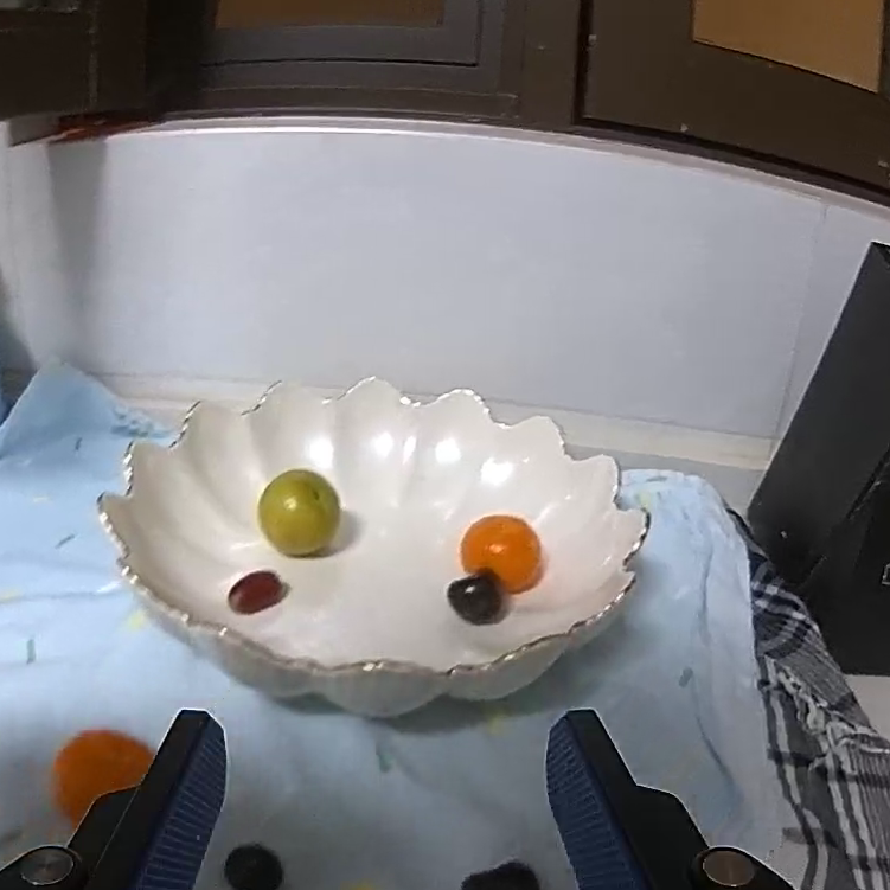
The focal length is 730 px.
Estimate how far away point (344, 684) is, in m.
0.27
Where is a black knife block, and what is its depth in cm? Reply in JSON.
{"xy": [839, 495], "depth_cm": 35.4}
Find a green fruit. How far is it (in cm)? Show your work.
Position in the image: (300, 511)
Opposite edges: (299, 469), (299, 556)
Size in pixels = 556 - 469 = 87 px
Actual size ≈ 4.9 cm
Distance from the camera = focal length × actual size / size in pixels = 730 × 4.9 / 87 = 41.1 cm
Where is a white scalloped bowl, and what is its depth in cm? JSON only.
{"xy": [365, 634], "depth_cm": 36.9}
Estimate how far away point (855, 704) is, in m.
0.33
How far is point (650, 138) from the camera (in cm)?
45.2
